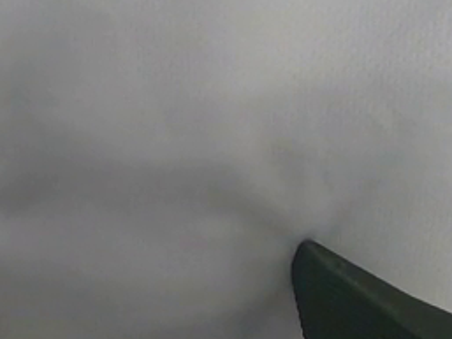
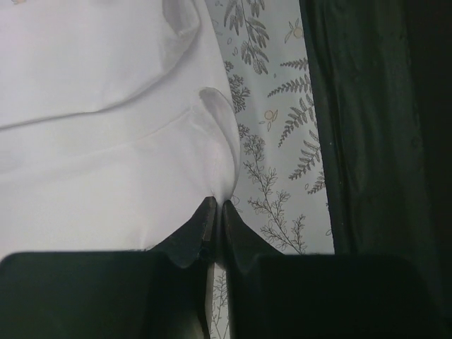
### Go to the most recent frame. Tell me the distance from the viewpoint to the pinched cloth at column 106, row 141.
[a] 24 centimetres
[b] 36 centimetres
a

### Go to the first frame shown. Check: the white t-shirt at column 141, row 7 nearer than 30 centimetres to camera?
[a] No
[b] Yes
b

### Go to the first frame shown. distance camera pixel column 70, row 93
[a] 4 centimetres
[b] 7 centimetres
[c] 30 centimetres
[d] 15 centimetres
d

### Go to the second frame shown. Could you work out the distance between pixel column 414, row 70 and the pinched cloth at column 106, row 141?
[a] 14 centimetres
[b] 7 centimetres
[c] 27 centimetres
c

